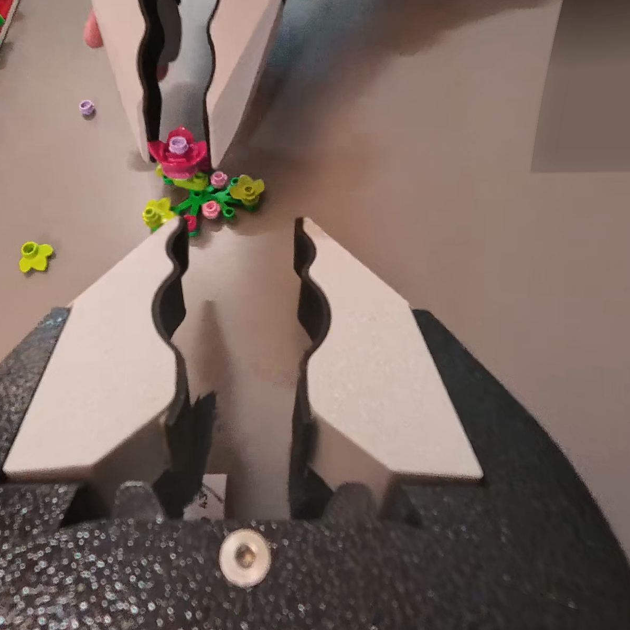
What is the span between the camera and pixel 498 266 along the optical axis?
6.94 inches

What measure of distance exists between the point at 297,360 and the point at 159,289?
75 mm

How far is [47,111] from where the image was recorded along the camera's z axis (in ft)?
0.647

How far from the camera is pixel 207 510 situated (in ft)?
0.458

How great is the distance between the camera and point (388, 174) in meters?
0.190

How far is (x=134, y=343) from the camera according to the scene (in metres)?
0.080

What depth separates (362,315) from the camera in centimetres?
9.6

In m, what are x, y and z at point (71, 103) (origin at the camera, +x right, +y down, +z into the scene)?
(-0.133, -0.116, 0.200)

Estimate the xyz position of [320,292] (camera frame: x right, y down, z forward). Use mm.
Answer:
(0, -6, 101)

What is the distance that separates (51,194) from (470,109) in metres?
0.203

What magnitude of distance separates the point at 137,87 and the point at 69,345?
0.381ft

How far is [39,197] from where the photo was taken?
178 millimetres

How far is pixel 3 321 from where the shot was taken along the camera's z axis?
156 mm

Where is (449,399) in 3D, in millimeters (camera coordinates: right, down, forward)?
(22, 14, 81)

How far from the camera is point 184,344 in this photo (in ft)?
0.520
